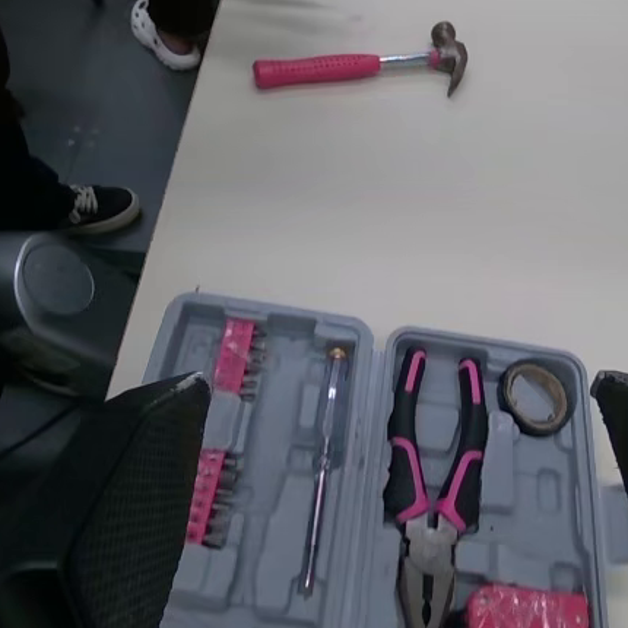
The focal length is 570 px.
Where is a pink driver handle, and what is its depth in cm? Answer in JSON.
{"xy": [336, 67], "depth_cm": 43.0}
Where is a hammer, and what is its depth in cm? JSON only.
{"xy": [446, 56], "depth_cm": 44.7}
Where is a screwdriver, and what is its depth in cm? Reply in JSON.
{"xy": [336, 357], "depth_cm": 32.3}
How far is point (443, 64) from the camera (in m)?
0.46
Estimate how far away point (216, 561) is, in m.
0.26
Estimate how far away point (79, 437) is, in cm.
7.0
